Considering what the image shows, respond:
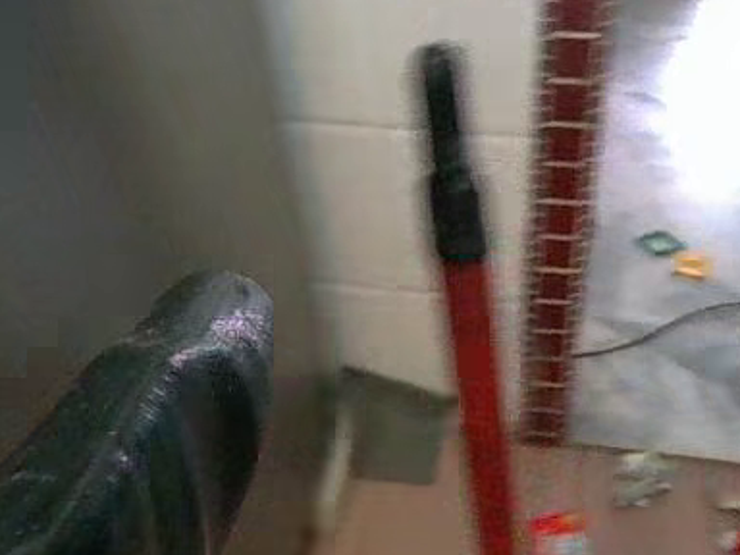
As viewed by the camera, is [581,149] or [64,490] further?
[581,149]

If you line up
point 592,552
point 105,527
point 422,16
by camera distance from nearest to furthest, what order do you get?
point 105,527 < point 422,16 < point 592,552

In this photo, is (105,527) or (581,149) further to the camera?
(581,149)

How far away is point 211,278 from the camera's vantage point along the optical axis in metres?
0.100

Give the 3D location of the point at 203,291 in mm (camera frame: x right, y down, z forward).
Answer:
(-19, 2, 95)

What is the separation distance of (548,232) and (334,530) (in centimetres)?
49.8

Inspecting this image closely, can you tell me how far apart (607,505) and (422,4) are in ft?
2.313

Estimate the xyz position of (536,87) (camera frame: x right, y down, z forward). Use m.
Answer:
(0.181, -0.207, 0.841)

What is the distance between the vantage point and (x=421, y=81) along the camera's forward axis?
228 millimetres

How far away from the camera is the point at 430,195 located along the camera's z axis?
0.252 metres

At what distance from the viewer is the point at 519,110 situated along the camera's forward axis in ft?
2.835

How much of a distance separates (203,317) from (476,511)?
29.9 centimetres

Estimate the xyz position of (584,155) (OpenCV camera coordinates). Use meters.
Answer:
(0.242, -0.139, 0.867)

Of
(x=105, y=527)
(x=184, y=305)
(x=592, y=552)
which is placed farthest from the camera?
(x=592, y=552)

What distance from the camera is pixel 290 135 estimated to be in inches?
38.34

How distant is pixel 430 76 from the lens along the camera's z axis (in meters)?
0.225

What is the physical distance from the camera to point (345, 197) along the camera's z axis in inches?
39.59

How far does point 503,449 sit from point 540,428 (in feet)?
2.783

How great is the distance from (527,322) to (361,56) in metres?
0.403

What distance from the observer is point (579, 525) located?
1.043 m

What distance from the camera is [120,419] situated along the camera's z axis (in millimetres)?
70

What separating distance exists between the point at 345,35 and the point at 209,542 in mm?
844
